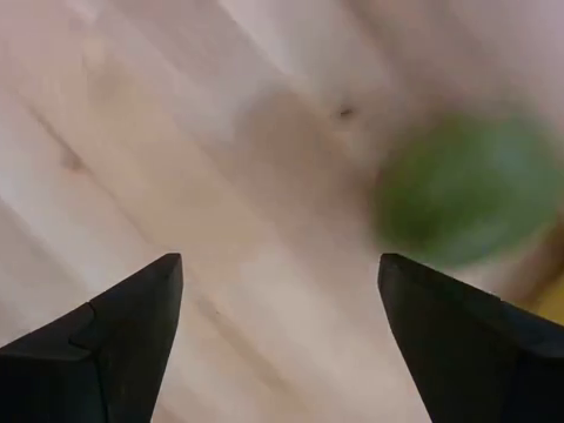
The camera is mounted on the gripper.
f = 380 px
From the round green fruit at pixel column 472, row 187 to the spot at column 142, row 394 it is 133 millimetres.
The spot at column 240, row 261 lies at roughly 170 millimetres from the camera.
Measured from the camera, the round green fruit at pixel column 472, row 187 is 150 millimetres away.
